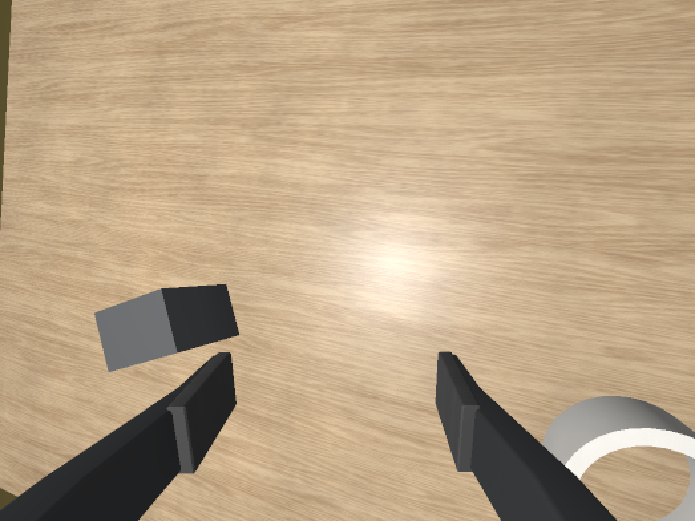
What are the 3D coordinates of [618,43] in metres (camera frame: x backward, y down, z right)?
(-0.219, -0.138, 0.174)

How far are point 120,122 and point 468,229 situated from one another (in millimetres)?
358

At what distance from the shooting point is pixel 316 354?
0.292 m

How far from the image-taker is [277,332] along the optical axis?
30.6 centimetres

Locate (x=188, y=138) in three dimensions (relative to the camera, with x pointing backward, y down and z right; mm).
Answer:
(-343, -113, -148)

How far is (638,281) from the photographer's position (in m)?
0.211

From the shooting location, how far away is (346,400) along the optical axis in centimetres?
28.2

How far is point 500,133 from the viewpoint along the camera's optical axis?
24.4 cm

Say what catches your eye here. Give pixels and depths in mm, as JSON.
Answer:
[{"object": "block", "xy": [165, 323], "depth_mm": 260}]

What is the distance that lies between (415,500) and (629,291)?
8.54 inches

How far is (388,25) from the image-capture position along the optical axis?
275mm

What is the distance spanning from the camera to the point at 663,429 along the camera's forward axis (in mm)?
167

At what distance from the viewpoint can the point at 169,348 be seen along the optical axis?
10.17 inches

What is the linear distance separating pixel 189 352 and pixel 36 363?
22.3cm

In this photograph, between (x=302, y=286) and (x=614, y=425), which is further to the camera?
(x=302, y=286)

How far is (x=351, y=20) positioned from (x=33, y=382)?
1.680 ft

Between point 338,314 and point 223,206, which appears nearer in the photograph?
point 338,314

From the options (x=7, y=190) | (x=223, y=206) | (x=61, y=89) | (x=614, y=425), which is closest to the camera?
(x=614, y=425)
